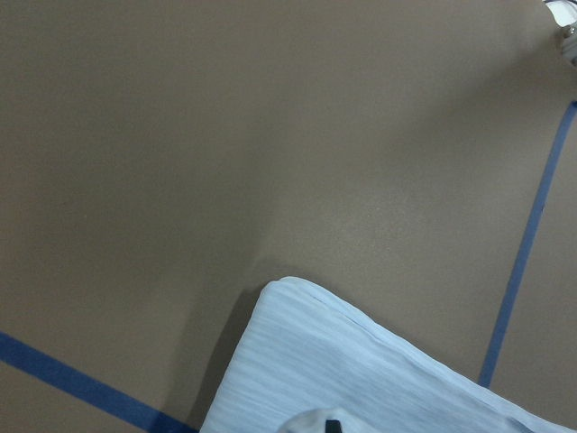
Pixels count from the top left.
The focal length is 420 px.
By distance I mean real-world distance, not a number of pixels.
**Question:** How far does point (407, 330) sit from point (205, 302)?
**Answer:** 12 cm.

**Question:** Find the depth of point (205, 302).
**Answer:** 21 cm.

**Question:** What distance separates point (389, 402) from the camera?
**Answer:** 23 cm.

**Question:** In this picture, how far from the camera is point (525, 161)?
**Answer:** 31 cm.

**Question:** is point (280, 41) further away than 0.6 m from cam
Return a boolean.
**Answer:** False

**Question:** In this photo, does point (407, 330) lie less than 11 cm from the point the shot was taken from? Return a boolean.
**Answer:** False

